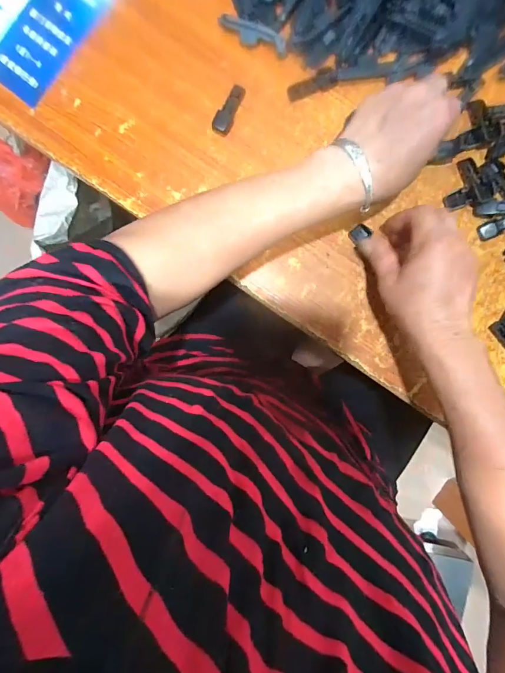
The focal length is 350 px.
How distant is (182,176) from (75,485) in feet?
1.063

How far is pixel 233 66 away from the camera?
0.370 metres

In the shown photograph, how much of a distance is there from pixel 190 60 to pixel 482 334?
16.70 inches

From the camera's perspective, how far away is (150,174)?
37.3cm

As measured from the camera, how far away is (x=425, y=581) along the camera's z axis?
0.704ft

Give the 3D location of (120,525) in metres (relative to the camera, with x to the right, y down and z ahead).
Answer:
(-0.057, 0.082, 0.151)

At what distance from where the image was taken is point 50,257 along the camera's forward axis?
0.746ft

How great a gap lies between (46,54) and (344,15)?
31.5 cm

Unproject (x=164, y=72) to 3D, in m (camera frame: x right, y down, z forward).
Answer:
(-0.094, -0.283, 0.374)

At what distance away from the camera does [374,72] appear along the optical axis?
35.5 cm

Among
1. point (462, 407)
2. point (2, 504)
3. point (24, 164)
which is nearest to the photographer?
point (2, 504)

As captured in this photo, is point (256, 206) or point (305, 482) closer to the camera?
point (305, 482)

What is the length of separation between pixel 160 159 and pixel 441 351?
33.2 cm

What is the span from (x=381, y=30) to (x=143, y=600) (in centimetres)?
49.0

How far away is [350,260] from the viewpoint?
36.8cm

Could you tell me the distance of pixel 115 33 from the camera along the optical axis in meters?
0.375

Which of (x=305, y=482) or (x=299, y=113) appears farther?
(x=299, y=113)

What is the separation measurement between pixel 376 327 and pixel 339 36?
0.294m

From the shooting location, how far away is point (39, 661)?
0.357 feet

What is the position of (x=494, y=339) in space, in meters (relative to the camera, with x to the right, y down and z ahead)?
(0.253, 0.003, 0.366)

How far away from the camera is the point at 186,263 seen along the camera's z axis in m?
0.261

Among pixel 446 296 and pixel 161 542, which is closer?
pixel 161 542

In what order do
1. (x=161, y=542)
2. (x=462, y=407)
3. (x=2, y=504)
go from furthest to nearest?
(x=462, y=407), (x=161, y=542), (x=2, y=504)
